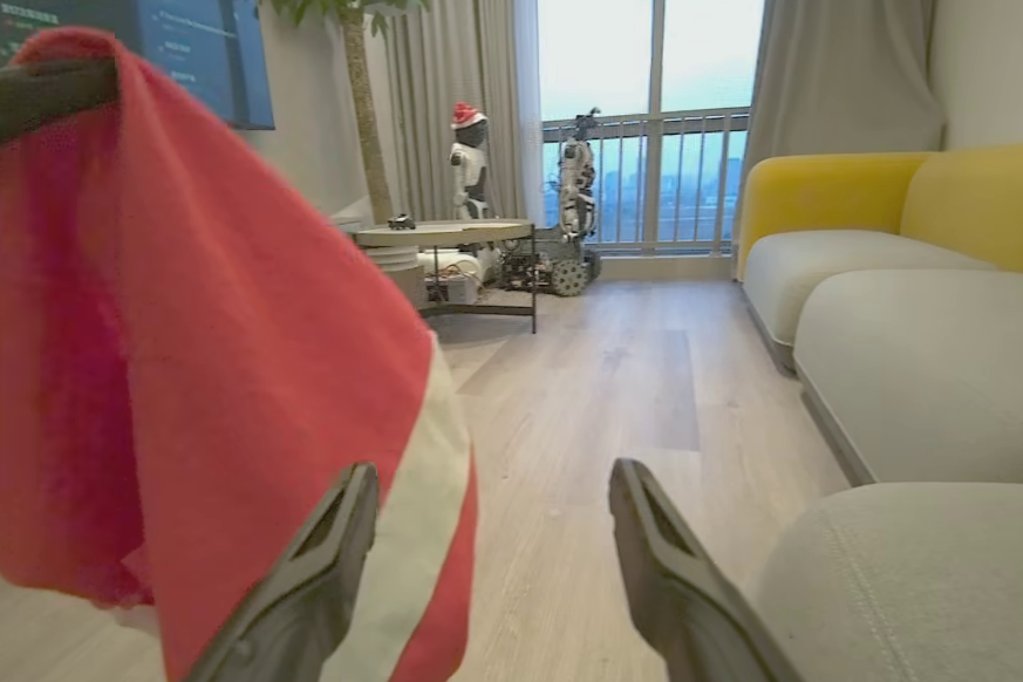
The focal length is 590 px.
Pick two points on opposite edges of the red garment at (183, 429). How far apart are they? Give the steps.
Real size ≈ 16.9 cm
Edges: (58, 590), (337, 233)
Size in the image = √((337 - 58)² + (590 - 233)²) = 453 px
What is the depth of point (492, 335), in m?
2.55
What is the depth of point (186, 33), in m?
2.19
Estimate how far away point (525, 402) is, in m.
1.75
